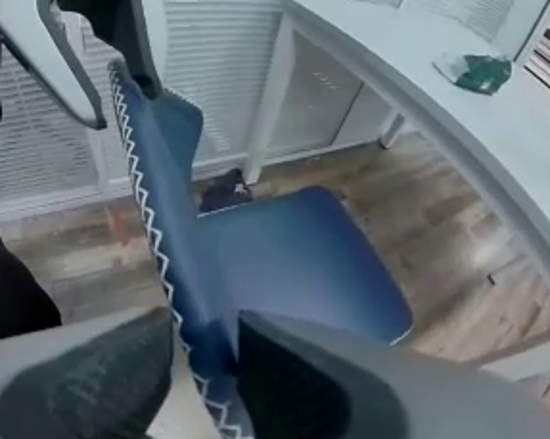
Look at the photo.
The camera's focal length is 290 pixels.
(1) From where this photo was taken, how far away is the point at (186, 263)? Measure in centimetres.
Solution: 12.3 centimetres.
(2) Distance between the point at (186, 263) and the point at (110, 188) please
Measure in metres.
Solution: 1.049 metres.
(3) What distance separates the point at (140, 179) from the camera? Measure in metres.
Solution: 0.127 metres.
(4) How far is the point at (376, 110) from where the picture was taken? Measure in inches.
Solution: 57.7 inches.
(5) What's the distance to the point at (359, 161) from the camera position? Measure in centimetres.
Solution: 159.2 centimetres.
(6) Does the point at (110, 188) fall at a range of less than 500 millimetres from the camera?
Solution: No.
